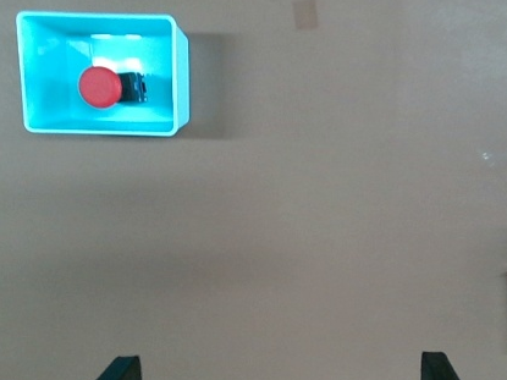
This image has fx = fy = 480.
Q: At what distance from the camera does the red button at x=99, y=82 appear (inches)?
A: 16.7in.
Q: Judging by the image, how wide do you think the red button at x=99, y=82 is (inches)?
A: 1.5in.
